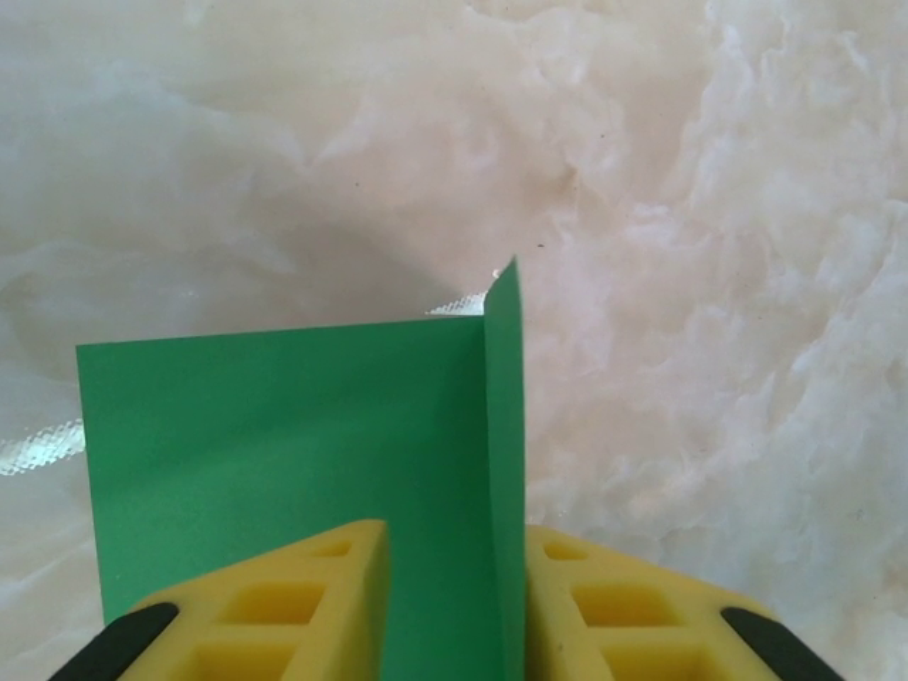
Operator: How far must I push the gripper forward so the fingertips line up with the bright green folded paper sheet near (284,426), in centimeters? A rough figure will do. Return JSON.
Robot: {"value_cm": 4}
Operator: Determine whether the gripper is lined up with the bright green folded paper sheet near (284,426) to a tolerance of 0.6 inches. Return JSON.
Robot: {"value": false}
